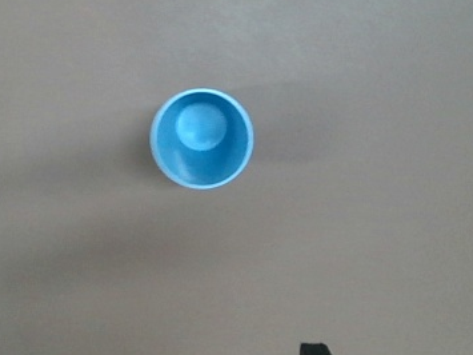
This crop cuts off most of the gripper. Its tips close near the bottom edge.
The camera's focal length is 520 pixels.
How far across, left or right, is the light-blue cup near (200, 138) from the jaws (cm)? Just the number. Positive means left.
-3.2
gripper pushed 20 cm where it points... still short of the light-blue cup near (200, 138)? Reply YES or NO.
YES
